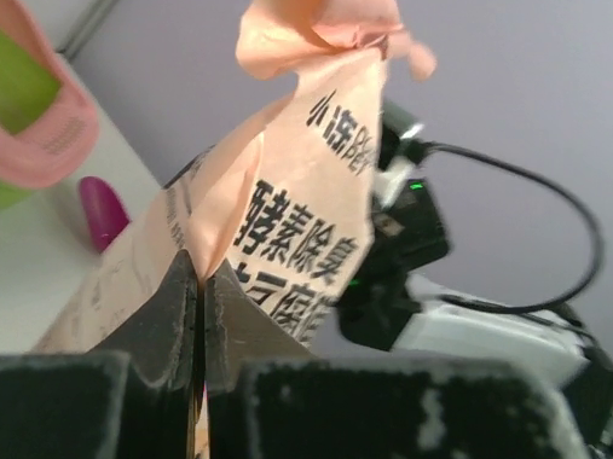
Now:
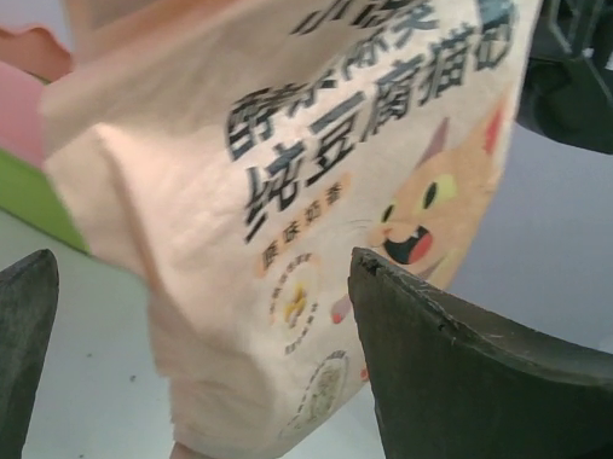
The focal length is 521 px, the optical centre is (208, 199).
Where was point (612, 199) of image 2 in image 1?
hidden
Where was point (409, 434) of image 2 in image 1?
on the gripper
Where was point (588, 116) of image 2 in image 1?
moved
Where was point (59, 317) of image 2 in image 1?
out of view
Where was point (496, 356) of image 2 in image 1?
on the gripper
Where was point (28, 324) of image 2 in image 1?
on the gripper
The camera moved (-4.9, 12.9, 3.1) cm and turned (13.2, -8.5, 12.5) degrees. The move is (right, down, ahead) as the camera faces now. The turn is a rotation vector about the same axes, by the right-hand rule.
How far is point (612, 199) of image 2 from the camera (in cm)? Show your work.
Same point in image 1: hidden, so can't triangulate
Depth ~ 68.9 cm
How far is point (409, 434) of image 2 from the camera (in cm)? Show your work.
Same point in image 1: it moves with the camera, so can't triangulate
Depth ~ 10.6 cm
